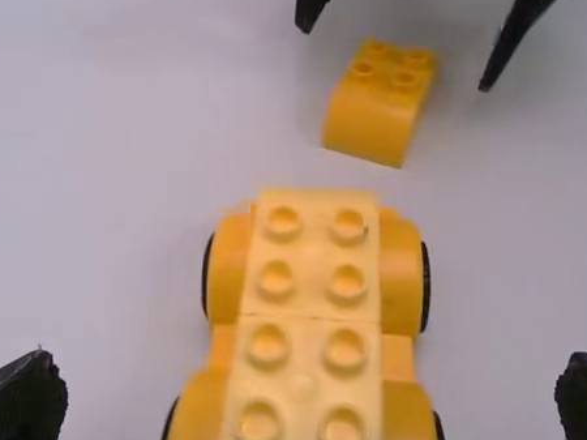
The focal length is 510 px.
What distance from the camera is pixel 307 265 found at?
12.3 centimetres

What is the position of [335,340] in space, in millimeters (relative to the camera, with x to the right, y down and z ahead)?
(9, 26, 111)

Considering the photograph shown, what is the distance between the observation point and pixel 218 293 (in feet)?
0.433

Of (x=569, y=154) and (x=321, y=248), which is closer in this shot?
(x=321, y=248)

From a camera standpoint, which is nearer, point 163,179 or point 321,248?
point 321,248

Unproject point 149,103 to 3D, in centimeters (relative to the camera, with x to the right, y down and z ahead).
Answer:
(-6.3, -5.1, 22.1)

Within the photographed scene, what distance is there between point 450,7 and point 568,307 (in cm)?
17.6

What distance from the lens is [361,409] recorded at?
10.3cm

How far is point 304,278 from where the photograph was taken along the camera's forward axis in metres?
0.121

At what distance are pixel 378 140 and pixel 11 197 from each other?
0.454ft

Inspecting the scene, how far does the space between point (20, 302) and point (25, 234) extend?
27 mm

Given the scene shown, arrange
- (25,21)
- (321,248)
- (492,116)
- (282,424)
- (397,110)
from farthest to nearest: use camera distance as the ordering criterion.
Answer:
(25,21) → (492,116) → (397,110) → (321,248) → (282,424)

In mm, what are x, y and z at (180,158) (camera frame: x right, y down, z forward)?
(-44, -24, 200)

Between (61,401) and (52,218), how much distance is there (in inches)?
3.97

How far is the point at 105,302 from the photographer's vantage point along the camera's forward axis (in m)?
0.162

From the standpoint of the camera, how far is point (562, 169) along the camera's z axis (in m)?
0.191

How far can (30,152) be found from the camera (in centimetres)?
20.5

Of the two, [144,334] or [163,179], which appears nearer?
[144,334]

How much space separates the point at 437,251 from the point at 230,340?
0.257 ft

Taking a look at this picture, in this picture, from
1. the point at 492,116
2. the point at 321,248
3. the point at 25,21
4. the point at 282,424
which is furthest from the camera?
the point at 25,21

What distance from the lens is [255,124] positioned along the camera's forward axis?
0.691ft

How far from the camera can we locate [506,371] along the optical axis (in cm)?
14.5

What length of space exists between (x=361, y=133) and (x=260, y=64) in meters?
0.074
